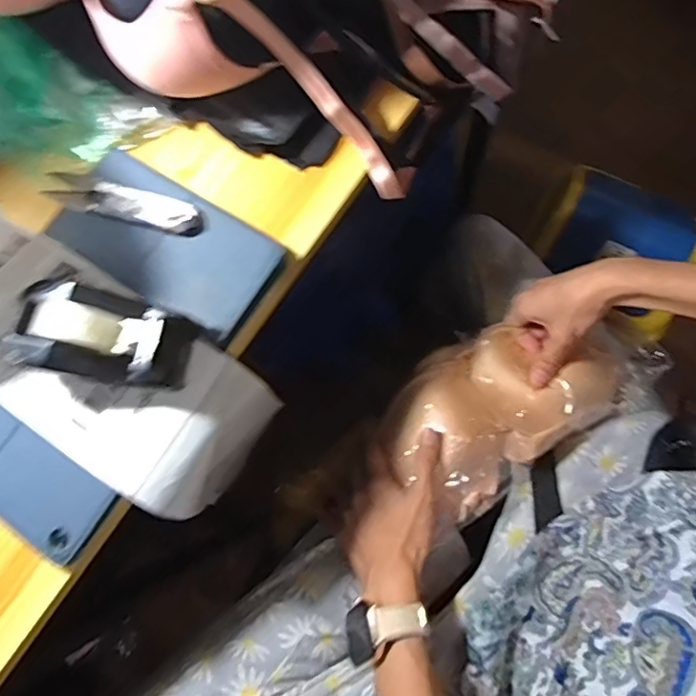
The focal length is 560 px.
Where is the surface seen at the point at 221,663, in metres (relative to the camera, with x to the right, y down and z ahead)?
(-0.096, 0.234, 0.454)

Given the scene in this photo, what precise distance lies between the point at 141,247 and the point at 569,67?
1.059m

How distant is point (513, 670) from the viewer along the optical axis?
46.4 centimetres

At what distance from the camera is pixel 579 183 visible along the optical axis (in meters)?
0.690

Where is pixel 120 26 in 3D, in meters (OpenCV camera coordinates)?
(-0.145, -0.206, 0.330)

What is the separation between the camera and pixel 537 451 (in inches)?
19.70

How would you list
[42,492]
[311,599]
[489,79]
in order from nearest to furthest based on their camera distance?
1. [42,492]
2. [489,79]
3. [311,599]

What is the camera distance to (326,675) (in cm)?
46.3

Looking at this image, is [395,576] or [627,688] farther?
[395,576]

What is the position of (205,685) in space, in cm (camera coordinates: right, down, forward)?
(-10.6, 24.4, 44.6)

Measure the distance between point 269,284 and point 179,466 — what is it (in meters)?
0.131

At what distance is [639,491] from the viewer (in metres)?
0.430

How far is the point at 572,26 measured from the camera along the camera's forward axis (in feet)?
3.508

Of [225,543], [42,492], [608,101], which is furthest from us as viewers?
[608,101]

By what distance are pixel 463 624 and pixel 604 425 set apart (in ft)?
0.681

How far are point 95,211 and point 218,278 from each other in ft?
0.337

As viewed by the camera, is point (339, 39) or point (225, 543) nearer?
point (339, 39)

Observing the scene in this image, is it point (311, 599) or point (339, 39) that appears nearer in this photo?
point (339, 39)

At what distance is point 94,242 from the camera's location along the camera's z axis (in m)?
0.383

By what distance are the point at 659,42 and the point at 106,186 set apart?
47.57 inches

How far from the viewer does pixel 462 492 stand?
1.647ft

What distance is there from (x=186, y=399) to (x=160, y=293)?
7.4 centimetres

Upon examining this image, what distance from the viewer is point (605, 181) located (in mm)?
719
